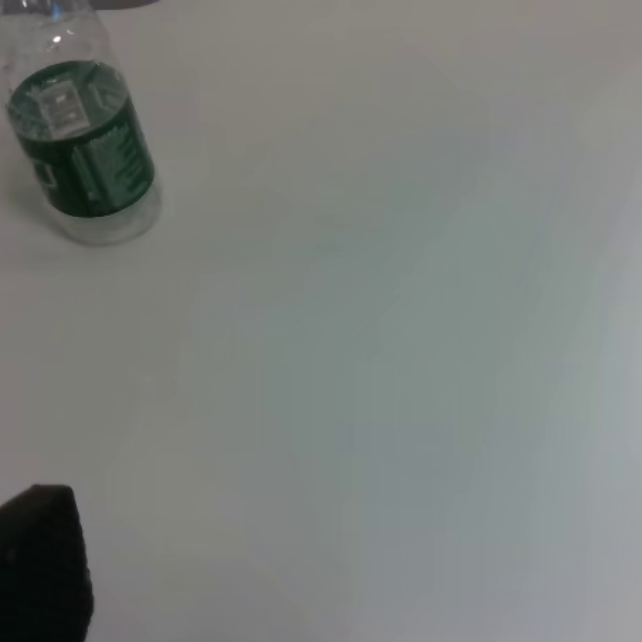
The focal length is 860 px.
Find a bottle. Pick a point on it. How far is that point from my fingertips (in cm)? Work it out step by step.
Where the fingertips would meet: pixel (447, 556), depth: about 12.0 cm
Bottle: pixel (80, 142), depth: about 38.2 cm
Forward = object depth - fingertip depth = 38.2 - 12.0 = 26.2 cm
Right of the fingertips: about -15.6 cm
Down from the fingertips: about -11.7 cm
Total distance = sqrt(forward^2 + right^2 + down^2) = sqrt(26.2^2 + (-15.6)^2 + (-11.7)^2) = 32.7 cm
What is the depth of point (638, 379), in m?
0.421
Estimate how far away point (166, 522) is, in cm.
35.6
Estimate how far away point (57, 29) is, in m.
0.358
